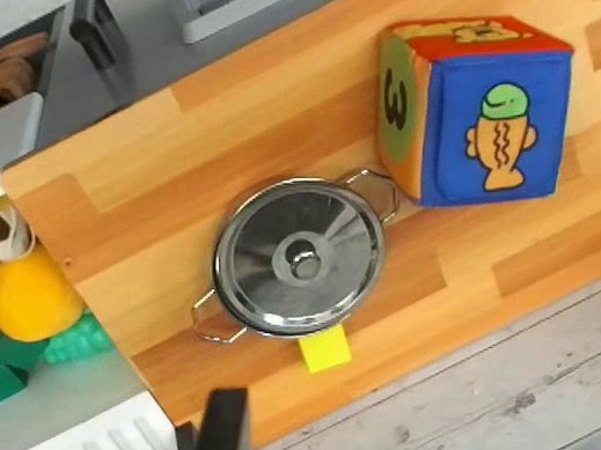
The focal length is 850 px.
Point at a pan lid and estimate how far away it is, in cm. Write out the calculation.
Position in the image: (298, 259)
Edge pixels: (236, 319), (358, 197)
Span in pixels = √((358 - 236)² + (319 - 197)²) = 173 px
True span ≈ 10.5 cm
Distance = focal length × true span / span in pixels = 850 × 10.5 / 173 = 51.6 cm
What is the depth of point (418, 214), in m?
0.516
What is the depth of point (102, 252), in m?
0.499
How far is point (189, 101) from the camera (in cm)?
46.7
